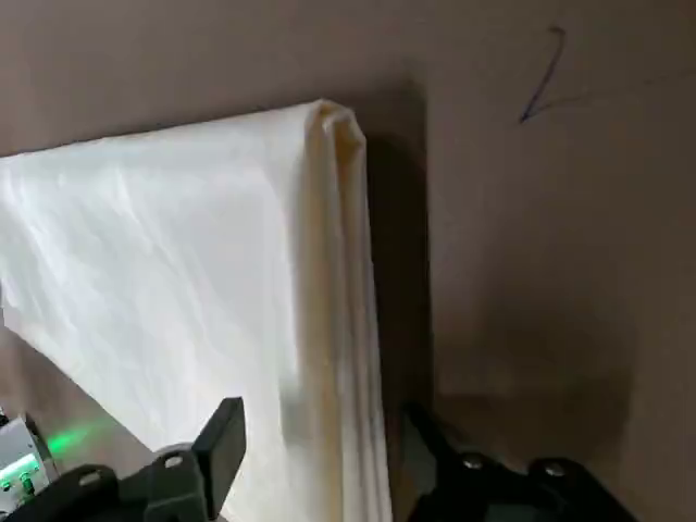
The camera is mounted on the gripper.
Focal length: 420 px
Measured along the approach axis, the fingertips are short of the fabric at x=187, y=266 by 4 centimetres.
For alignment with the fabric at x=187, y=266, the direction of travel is left.
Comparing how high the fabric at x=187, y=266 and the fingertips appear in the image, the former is higher.
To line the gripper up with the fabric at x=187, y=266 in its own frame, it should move 6 centimetres left and 5 centimetres up.
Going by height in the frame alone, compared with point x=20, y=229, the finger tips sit lower.
